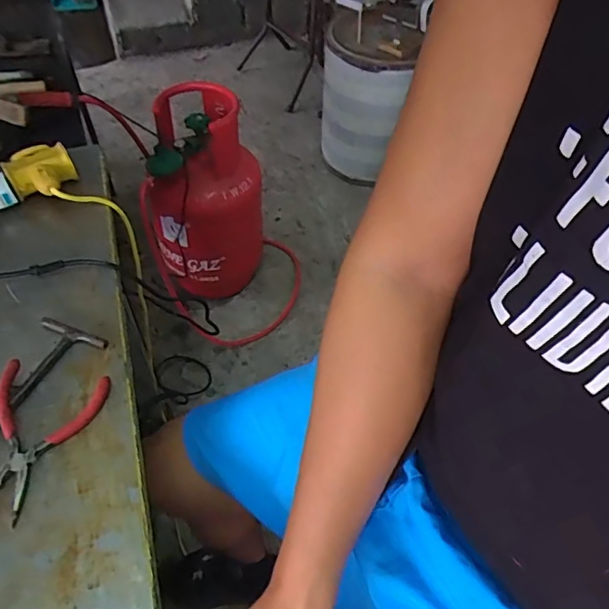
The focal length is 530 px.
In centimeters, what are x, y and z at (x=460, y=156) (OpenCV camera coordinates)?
(8.2, -7.8, 28.0)

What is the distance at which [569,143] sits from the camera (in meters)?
0.23

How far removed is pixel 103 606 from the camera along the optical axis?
1.380ft

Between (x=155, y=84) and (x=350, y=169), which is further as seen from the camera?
(x=155, y=84)

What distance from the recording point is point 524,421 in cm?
29.4

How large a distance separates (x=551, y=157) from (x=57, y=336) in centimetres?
51.4

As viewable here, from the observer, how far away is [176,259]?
1.42 m

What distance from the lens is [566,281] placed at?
0.23 metres

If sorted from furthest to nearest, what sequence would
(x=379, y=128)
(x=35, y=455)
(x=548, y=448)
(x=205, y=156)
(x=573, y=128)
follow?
1. (x=379, y=128)
2. (x=205, y=156)
3. (x=35, y=455)
4. (x=548, y=448)
5. (x=573, y=128)

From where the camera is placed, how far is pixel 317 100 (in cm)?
228.8

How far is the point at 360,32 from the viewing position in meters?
1.76

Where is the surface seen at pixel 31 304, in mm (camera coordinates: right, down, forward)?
(-308, 0, 599)

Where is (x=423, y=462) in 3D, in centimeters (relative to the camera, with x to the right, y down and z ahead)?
(8.6, 11.4, 38.4)

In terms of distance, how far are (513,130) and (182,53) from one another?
2594mm

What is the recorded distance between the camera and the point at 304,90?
2278 millimetres

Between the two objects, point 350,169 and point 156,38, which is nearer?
point 350,169

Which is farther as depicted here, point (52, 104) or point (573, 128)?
point (52, 104)

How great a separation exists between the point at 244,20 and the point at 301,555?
2748 millimetres

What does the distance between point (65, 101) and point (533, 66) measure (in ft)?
3.70

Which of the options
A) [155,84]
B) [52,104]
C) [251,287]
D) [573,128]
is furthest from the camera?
[155,84]

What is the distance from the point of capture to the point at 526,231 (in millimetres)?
278

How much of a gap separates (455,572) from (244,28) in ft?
9.13

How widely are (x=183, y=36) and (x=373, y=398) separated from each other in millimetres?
2602
